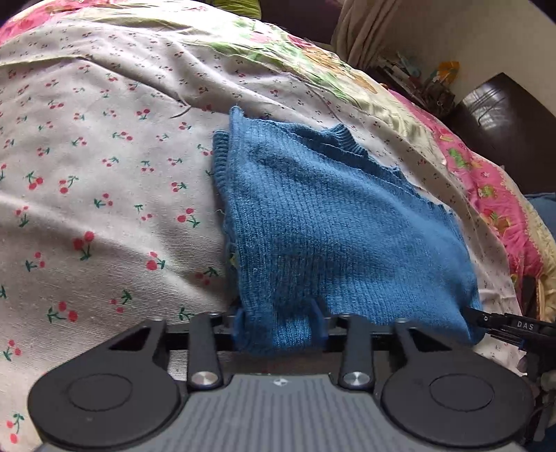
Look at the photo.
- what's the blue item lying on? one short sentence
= The blue item is lying on a pale printed sheet.
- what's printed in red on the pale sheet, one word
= Cherries
- Between the blue knitted sweater located at <330, 222> and the pink floral bedspread located at <493, 194>, how far is it? Report lengths in cm. Leave out the unit.
= 78.9
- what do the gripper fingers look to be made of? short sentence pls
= The gripper fingers seem to be made of black plastic or rubber.
- Do you think the pink floral bedspread located at <493, 194> or the bed located at <104, 194> is closer to the camera?
= bed
- How far off is the blue knitted sweater located at <330, 222> from whoever took this picture? Report lengths in cm. Leave out the unit.
= 19.4
